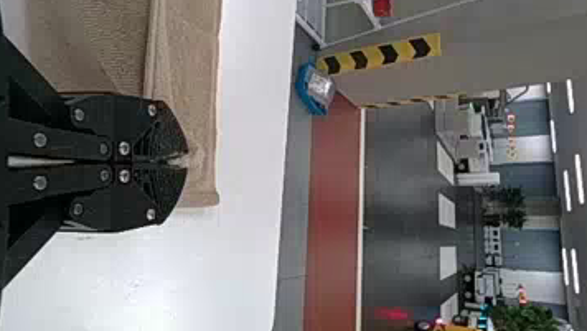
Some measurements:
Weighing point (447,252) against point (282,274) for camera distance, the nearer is point (282,274).
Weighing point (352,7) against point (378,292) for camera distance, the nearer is point (352,7).
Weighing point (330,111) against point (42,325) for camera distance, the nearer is point (42,325).
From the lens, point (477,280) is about 8.11 m away.
